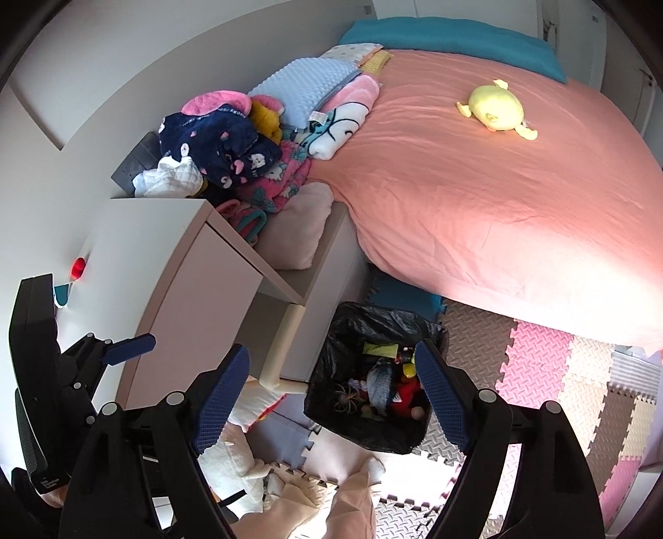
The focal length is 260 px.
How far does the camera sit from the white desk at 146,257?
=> 25.6 centimetres
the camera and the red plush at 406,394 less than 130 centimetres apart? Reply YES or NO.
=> YES
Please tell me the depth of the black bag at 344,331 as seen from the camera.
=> 73.7 centimetres
